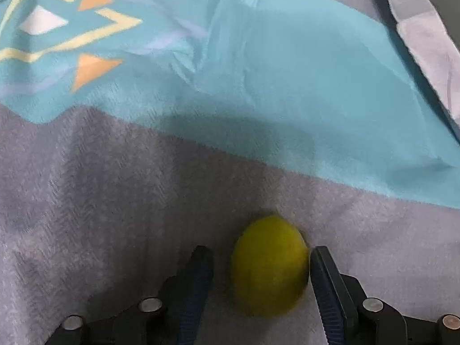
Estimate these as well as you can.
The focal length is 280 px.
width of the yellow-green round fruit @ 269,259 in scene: 3.2 cm
